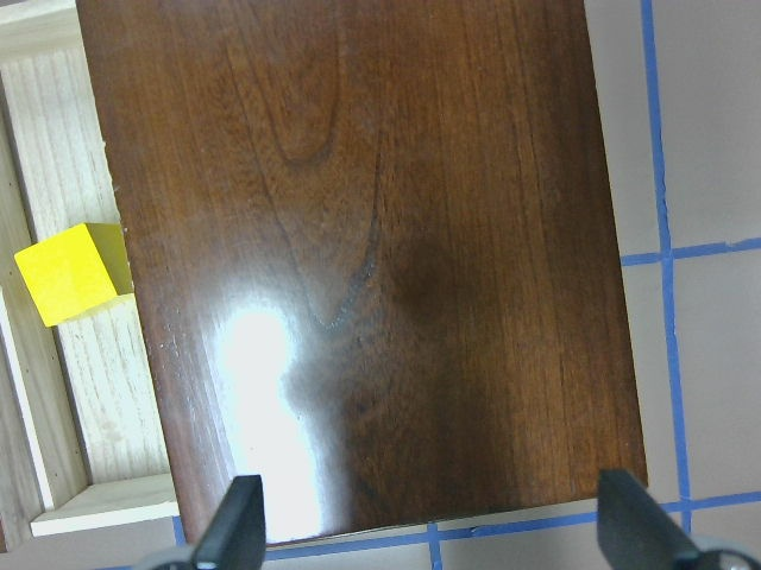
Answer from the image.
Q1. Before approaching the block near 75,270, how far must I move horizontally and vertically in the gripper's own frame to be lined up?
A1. 21.1 centimeters left, 4.8 centimeters up

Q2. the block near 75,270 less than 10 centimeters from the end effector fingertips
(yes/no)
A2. no

